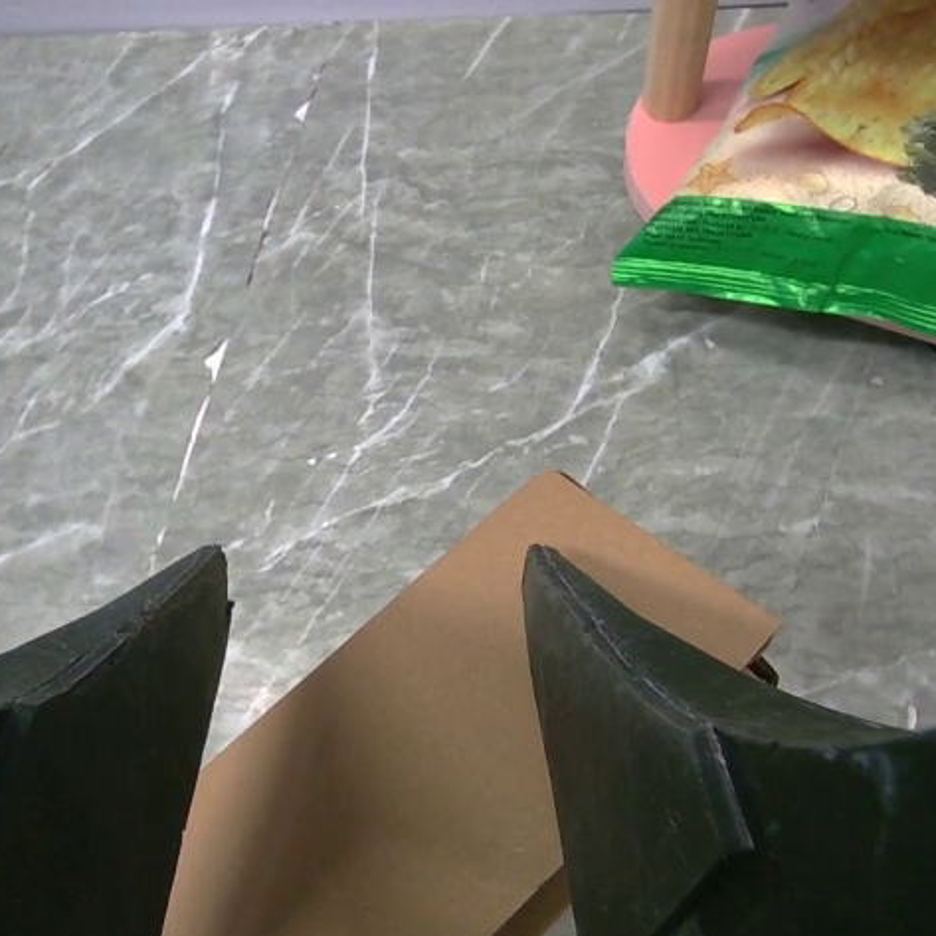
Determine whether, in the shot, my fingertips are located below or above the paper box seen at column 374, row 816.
above

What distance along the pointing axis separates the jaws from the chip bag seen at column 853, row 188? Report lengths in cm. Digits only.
19.4

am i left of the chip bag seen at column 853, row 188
yes

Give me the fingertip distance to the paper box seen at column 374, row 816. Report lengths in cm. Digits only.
4.6

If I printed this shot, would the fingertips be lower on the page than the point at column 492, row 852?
no

